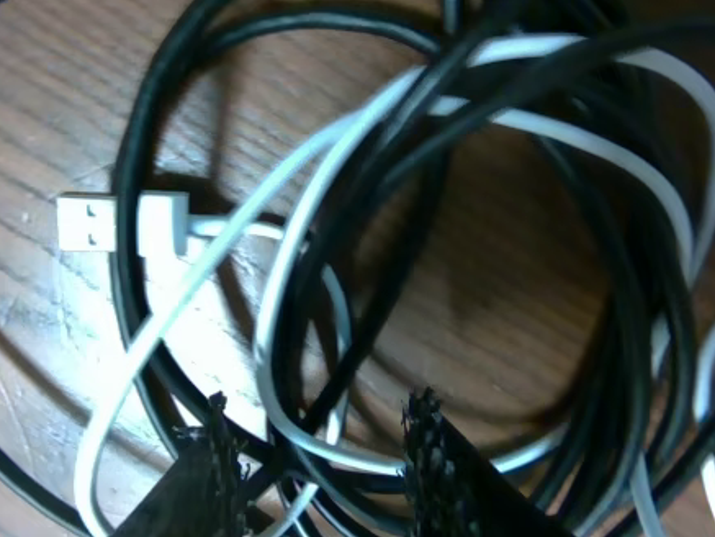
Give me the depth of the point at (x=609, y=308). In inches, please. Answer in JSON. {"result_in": 4.8}
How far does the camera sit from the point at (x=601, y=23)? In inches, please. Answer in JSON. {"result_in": 4.0}
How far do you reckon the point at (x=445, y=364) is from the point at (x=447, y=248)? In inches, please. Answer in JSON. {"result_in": 1.1}
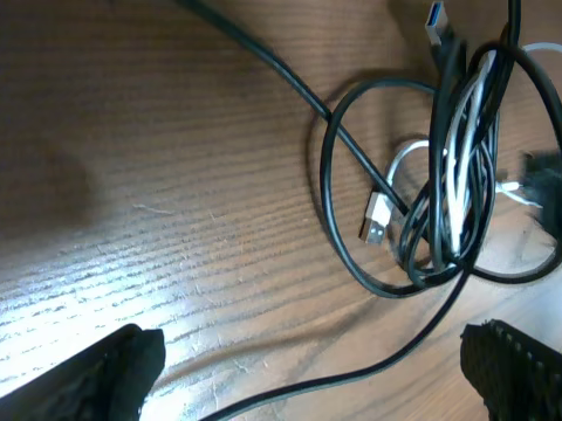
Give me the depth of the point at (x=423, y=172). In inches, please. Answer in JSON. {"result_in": 8.3}
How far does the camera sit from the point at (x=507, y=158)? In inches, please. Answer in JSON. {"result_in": 10.2}
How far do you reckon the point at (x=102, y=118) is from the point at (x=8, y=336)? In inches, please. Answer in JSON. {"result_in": 2.8}
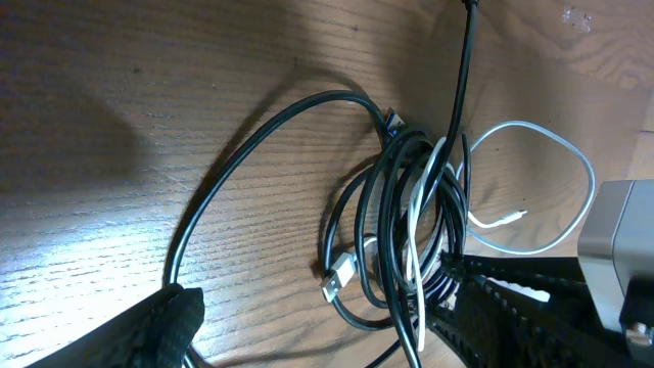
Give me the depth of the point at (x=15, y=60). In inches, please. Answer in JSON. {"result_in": 3.6}
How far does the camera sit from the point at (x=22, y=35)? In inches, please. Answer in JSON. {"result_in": 3.6}
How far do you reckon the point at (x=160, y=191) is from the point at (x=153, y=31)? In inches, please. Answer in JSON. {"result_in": 2.2}
